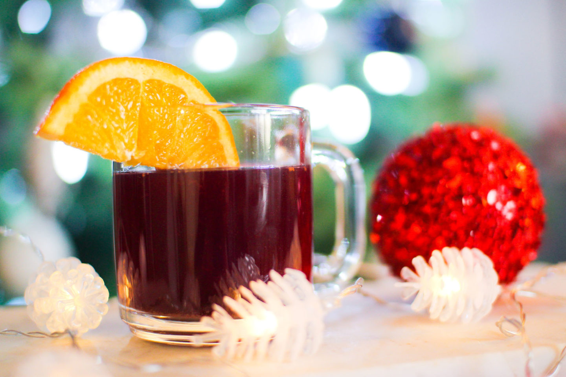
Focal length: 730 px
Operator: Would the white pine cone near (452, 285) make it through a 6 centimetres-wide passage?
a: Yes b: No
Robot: a
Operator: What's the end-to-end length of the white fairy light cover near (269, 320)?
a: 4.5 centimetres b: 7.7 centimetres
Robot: a
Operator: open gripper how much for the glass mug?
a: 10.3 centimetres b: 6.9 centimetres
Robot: a
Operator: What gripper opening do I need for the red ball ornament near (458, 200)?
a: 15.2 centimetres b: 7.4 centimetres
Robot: b
